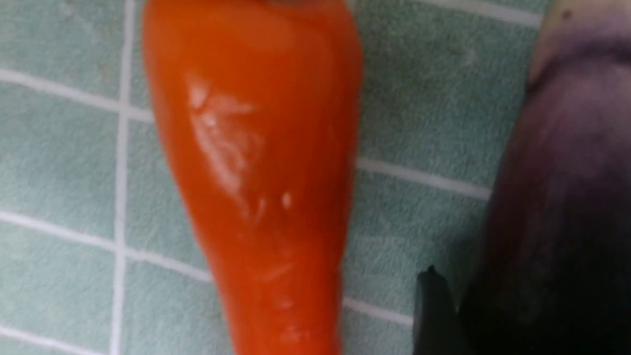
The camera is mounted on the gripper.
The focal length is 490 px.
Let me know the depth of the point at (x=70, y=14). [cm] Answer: Close to 12.8 cm.
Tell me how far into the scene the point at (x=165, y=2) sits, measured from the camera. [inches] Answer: Somewhere near 3.6 in.
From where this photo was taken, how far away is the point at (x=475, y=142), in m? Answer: I'd say 0.121 m.
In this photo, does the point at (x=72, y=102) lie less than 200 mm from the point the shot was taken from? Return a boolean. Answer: True
